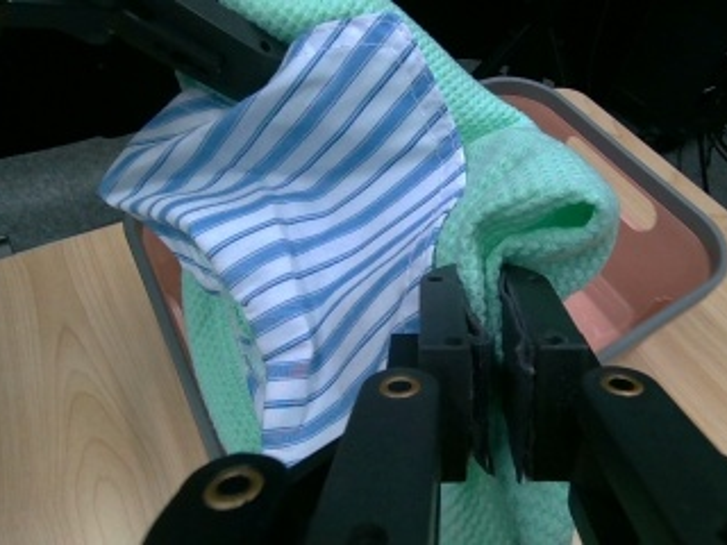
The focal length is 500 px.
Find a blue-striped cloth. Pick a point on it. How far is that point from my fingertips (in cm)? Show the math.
Where the fingertips would meet: at (476, 300), depth ~ 11.2 cm
Blue-striped cloth: at (291, 187), depth ~ 12.9 cm
Forward = object depth - fingertip depth = 12.9 - 11.2 = 1.7 cm
Right of the fingertips ~ -4.7 cm
Down from the fingertips ~ -2.9 cm
Distance = sqrt(forward**2 + right**2 + down**2) = sqrt(1.7**2 + (-4.7)**2 + (-2.9)**2) = 5.8 cm
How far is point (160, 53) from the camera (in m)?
0.12
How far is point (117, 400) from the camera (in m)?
0.27
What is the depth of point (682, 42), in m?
1.29
